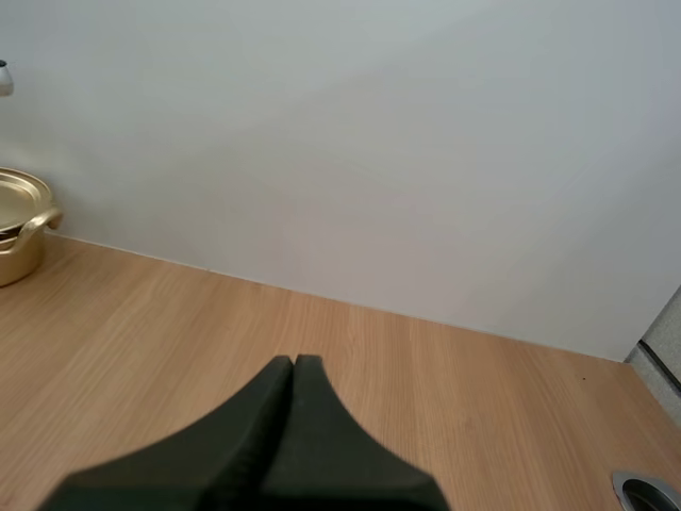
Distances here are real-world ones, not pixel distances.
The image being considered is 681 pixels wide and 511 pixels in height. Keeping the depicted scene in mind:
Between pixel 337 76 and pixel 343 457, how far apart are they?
1.406ft

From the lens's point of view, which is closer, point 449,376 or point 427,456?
point 427,456

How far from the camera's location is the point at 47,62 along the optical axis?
0.448m

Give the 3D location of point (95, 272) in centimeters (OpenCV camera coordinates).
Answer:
(-31.3, 1.5, 51.7)

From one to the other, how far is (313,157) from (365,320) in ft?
0.728

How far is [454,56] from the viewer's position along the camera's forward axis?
16.16 inches

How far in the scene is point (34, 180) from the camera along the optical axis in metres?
0.504

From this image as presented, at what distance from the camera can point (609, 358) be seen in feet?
1.929

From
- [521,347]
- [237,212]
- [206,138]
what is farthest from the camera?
[521,347]

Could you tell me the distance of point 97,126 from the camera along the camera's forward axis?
0.480 m

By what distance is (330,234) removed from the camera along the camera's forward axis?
0.524 m

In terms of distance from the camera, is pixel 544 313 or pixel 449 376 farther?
pixel 544 313

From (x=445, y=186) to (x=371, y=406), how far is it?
0.258 m

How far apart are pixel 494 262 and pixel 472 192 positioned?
0.335 feet

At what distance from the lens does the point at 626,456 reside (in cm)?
44.2

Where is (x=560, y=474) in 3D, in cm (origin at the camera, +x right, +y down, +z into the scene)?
(21.5, 21.3, 40.4)

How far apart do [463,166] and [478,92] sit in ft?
0.261

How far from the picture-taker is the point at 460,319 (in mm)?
574

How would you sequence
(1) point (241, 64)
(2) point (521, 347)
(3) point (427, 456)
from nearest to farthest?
(3) point (427, 456) < (1) point (241, 64) < (2) point (521, 347)

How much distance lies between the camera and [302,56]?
16.60 inches

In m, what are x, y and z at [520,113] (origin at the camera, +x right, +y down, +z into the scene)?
(0.187, -0.155, 0.432)

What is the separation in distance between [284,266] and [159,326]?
17.2 cm
